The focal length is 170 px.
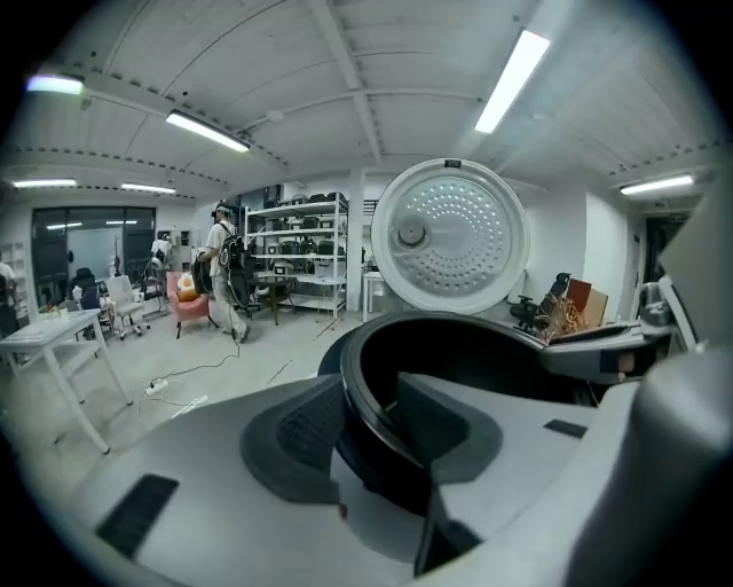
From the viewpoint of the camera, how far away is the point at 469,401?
0.208 feet

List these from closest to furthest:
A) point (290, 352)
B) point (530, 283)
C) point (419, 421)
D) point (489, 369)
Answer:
1. point (419, 421)
2. point (489, 369)
3. point (290, 352)
4. point (530, 283)

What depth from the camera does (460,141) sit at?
1903 millimetres

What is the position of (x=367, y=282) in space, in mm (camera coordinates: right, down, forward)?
(-60, -138, 2582)

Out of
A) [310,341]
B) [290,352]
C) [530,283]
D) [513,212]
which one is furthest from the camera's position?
[530,283]

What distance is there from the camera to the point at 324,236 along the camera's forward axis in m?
2.905

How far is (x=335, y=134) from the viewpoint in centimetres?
200.4

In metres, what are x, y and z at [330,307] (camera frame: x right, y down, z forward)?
(-0.680, 0.269, 2.844)

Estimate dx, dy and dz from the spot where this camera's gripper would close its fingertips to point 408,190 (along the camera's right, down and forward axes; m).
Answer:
(0.055, -0.225, 0.157)

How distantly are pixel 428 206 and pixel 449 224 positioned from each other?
0.045 meters

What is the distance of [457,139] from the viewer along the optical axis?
187.3cm

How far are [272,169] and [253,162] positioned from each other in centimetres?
38.2

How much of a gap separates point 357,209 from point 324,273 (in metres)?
1.260

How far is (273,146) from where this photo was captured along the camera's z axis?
2.098 m

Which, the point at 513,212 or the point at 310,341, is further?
the point at 310,341

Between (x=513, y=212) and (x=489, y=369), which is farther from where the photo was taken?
(x=513, y=212)

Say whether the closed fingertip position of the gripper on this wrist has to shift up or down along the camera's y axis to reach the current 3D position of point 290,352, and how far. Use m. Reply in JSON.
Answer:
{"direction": "down", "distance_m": 0.603}

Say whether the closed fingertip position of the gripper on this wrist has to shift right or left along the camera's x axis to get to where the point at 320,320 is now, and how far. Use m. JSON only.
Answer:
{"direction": "left", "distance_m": 0.792}

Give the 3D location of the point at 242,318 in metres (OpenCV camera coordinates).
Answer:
(-2.073, 0.425, 2.397)

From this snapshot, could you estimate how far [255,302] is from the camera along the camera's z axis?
275.0 centimetres

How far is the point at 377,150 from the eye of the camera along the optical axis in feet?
7.250

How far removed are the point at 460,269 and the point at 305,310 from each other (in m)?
3.052

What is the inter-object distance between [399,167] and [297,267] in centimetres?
267.7

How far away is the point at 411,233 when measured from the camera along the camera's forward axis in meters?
0.274

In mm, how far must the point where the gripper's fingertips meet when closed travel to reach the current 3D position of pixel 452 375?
121

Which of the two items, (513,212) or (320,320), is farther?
(320,320)

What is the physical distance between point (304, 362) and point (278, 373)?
26.9 cm
